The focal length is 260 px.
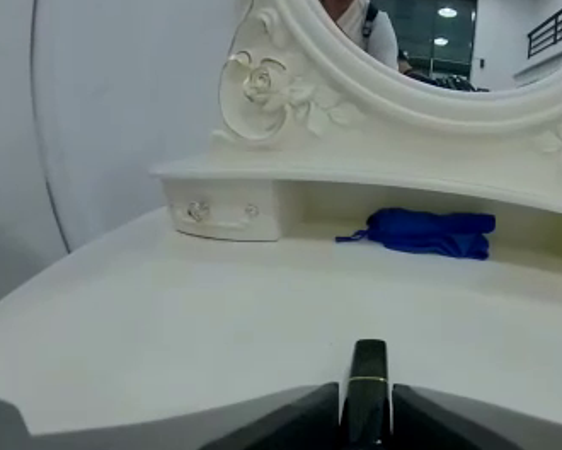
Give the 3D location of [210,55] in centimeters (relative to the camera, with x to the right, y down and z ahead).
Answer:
(-13.0, -27.8, 41.2)

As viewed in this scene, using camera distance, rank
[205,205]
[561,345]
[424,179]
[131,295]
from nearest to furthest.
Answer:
[561,345] < [424,179] < [131,295] < [205,205]

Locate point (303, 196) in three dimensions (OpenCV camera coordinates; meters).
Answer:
(0.031, -0.039, 0.360)

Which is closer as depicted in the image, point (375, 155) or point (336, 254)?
point (336, 254)

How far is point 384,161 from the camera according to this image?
323 millimetres

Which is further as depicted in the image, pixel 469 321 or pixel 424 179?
pixel 424 179

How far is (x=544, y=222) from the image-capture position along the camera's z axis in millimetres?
218

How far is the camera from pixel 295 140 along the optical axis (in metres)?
0.372

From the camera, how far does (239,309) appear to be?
20.8 cm

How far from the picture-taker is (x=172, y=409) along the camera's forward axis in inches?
5.08

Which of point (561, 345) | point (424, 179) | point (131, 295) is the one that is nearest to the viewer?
point (561, 345)

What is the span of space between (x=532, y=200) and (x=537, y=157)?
124mm

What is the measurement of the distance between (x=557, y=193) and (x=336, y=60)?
12.37 inches

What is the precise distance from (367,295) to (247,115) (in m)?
0.315

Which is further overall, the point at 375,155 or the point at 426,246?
the point at 375,155

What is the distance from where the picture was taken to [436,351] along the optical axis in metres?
0.134

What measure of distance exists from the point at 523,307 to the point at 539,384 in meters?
0.087

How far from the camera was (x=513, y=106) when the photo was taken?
218 mm

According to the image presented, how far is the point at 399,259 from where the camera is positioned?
0.825 ft

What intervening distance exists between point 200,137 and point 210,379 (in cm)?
42.1

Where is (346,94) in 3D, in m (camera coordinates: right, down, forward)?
(0.077, -0.173, 0.319)

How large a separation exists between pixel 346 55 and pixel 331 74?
0.102ft

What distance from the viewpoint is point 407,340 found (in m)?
0.149
